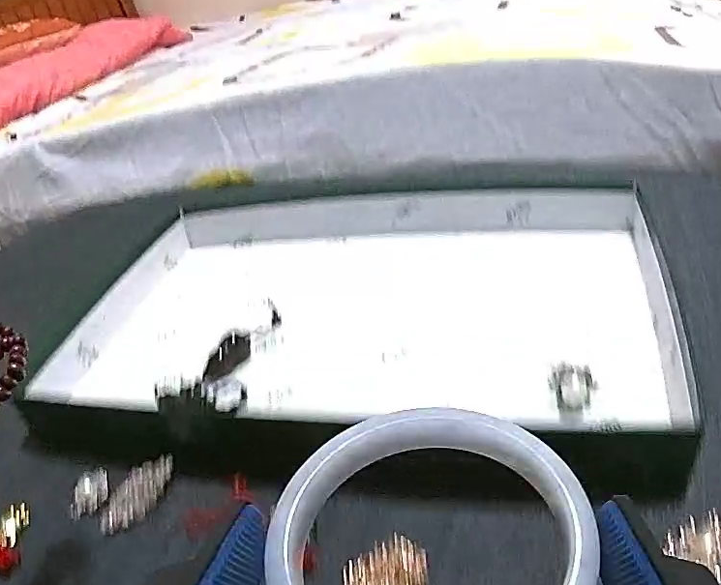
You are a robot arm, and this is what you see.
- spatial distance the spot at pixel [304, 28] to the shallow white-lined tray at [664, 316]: 111.4 cm
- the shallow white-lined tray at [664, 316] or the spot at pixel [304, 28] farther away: the spot at pixel [304, 28]
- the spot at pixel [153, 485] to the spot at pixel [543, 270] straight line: 23.8 cm
